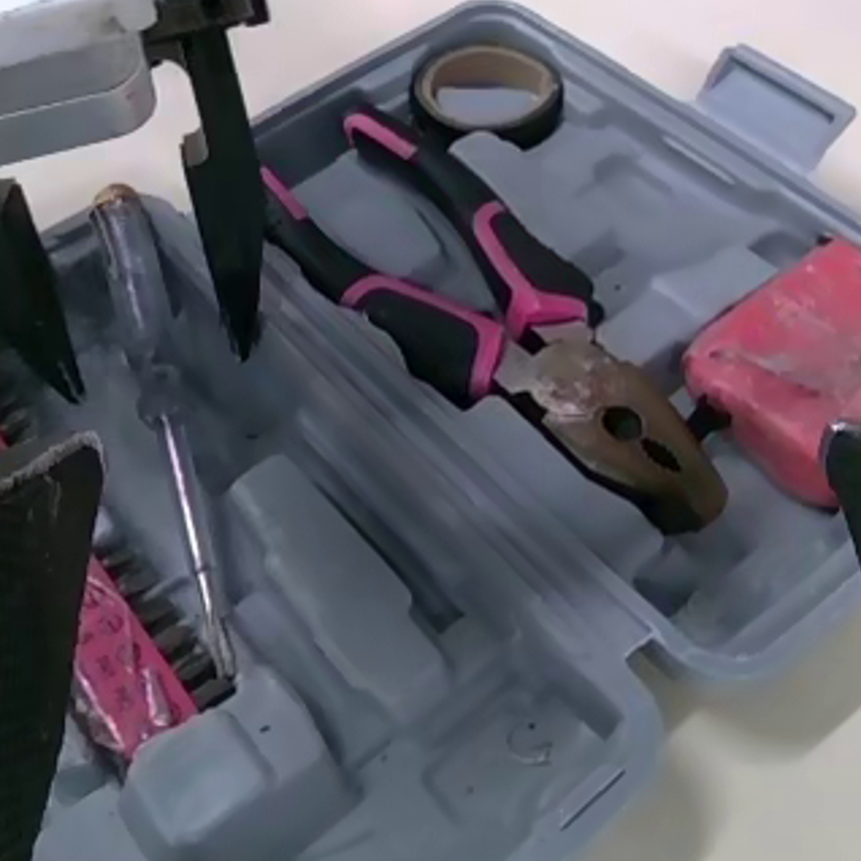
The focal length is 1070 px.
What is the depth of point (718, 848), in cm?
19.0
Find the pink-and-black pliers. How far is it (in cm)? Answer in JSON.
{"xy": [534, 356], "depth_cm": 24.7}
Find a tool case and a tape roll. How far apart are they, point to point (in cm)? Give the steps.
Tool case: at (437, 726), depth ~ 20.3 cm
Tape roll: at (480, 66), depth ~ 31.8 cm
Difference across the image ~ 16.3 cm
Depth difference = 31.8 - 20.3 = 11.5 cm
Straight-line distance = sqrt(difference across the image**2 + depth difference**2) = sqrt(16.3**2 + 11.5**2) = 19.9 cm
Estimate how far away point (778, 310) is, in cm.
24.3
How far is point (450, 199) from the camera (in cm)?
28.0
